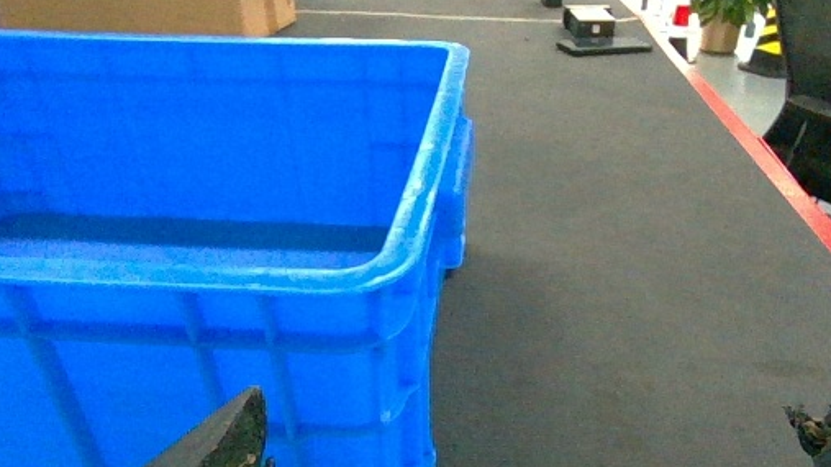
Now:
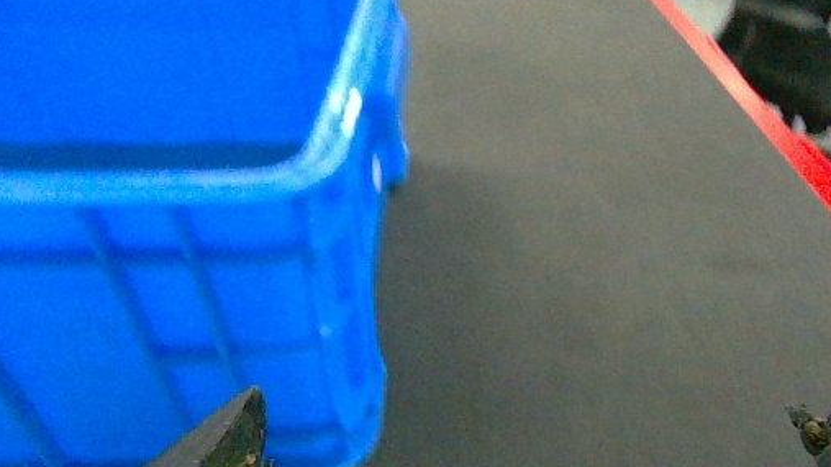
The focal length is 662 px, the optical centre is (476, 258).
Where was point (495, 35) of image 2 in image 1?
[551, 128]
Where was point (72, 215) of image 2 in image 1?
[172, 297]
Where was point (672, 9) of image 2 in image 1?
[724, 108]
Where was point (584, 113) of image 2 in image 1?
[636, 208]
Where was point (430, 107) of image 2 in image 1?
[486, 196]
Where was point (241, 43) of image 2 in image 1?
[317, 134]
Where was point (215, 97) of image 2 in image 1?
[289, 181]
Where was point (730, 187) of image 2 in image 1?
[781, 288]
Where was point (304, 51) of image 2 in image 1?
[374, 143]
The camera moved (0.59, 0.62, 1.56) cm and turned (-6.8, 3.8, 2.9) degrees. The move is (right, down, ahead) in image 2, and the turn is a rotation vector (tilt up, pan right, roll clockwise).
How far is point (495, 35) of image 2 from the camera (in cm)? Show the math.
In image 1: (551, 128)
Lens distortion: small
Without the rotation = (551, 128) rotated by (6.8, -3.8, -2.9) degrees = (500, 42)
Parallax in y = 42 − 35 = 7 px, too small to triangulate
Estimated depth ≈ 80.9 cm
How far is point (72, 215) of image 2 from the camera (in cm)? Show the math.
In image 1: (172, 297)
Lens distortion: small
Without the rotation = (172, 297) rotated by (6.8, -3.8, -2.9) degrees = (118, 235)
Parallax in x = 118 − 72 = 46 px
Pixels from centre = 118 − 476 = -358 px
Depth = (focal length × move right − pixels from centre × move ahead) ÷ parallax = (662 × 0.59 − (-358) × 1.56) ÷ 46 = (390.58 − (-558.48)) ÷ 46 = 949.06 ÷ 46 = 20.6 cm
